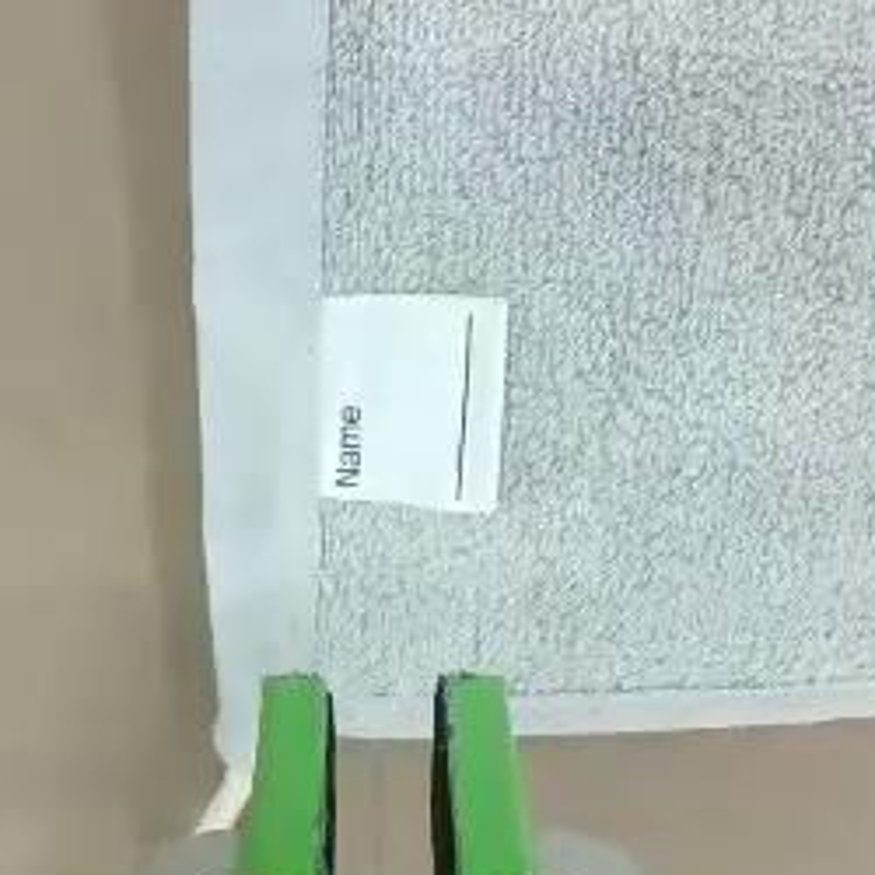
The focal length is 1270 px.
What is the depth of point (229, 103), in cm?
16.4
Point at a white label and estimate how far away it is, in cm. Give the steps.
Location: (411, 362)
Edge pixels: (404, 502), (415, 296)
Apparent span = √((415 − 404)² + (502 − 296)²) = 206 px
Real span ≈ 3.1 cm
Depth = focal length × real span / apparent span = 1270 × 3.1 / 206 = 19.1 cm
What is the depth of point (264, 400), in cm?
18.0
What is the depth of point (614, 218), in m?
0.170
